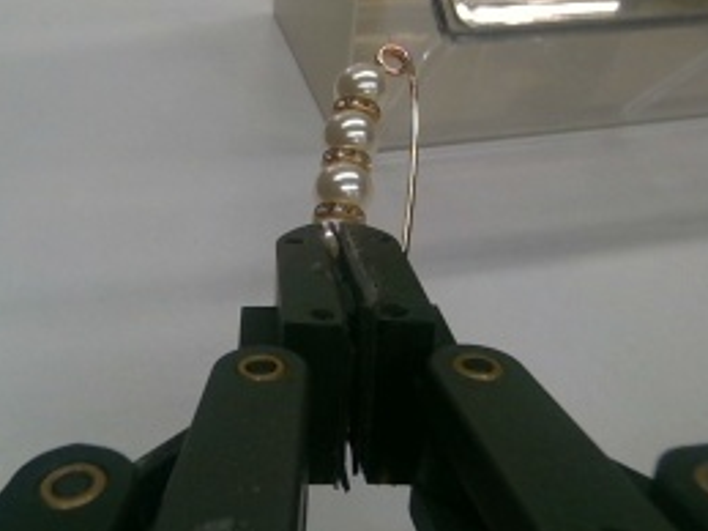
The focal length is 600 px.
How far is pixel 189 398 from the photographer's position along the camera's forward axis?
0.176 m

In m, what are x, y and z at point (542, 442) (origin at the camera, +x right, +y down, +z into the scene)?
(0.019, 0.018, 0.065)

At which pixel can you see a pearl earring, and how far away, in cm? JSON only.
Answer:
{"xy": [351, 143], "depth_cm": 14.1}

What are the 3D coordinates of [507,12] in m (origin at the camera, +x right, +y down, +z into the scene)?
(0.044, -0.075, 0.183)

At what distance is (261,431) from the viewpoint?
6.3 centimetres

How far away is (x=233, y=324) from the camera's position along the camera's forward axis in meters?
0.197

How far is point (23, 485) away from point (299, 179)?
0.668 ft

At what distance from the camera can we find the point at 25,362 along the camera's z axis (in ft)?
0.568

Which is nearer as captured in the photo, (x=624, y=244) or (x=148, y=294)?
(x=148, y=294)

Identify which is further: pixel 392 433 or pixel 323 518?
pixel 323 518

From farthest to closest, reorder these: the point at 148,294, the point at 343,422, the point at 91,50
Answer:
1. the point at 91,50
2. the point at 148,294
3. the point at 343,422

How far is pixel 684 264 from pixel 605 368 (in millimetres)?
71

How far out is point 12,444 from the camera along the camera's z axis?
0.156 metres

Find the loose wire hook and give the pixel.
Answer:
[416,138]

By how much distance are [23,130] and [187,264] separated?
0.107 meters

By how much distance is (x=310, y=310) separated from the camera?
0.086 metres

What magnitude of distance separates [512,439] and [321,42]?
0.769 feet

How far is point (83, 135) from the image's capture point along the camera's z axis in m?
0.245

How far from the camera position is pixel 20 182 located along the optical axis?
0.726ft
